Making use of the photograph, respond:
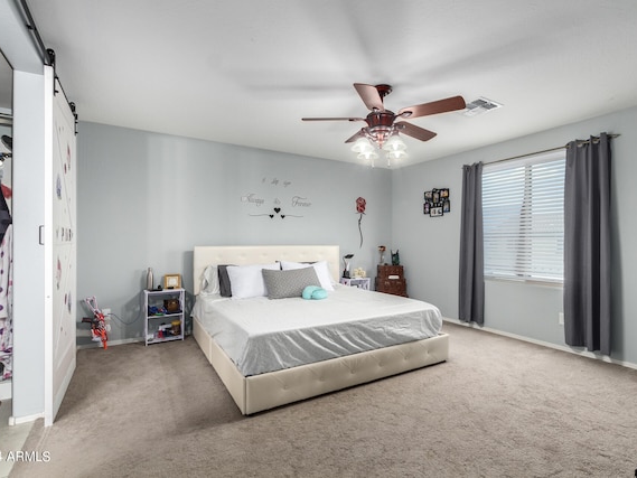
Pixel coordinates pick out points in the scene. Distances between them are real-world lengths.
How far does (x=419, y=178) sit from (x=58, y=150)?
4.62 meters

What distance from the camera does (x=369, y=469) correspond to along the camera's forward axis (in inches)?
69.4

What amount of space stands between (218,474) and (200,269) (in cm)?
269

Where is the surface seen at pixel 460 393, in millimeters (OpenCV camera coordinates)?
(1131, 1225, 2597)

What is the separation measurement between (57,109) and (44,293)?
128cm

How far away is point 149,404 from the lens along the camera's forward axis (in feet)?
8.18

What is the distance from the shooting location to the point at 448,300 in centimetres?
489

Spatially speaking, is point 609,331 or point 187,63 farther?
point 609,331

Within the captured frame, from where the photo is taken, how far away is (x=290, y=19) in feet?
6.41

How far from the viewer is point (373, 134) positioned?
269cm

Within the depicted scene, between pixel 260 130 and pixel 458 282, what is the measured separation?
3.40 m

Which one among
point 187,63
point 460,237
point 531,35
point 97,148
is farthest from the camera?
point 460,237

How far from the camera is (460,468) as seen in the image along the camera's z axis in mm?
1766

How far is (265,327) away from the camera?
248 centimetres

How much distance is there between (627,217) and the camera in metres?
3.11

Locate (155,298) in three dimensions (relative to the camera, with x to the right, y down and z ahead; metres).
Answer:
(-1.94, 0.71, 4.04)

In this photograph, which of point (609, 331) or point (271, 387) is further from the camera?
point (609, 331)

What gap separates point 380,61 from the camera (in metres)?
2.34

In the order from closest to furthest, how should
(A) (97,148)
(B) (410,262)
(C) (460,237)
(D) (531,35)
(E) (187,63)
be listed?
(D) (531,35), (E) (187,63), (A) (97,148), (C) (460,237), (B) (410,262)

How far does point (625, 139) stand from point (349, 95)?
8.95ft

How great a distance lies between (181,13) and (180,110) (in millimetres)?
1519

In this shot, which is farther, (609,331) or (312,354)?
(609,331)

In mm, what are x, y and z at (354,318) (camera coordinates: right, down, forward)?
(302, 661, 2756)
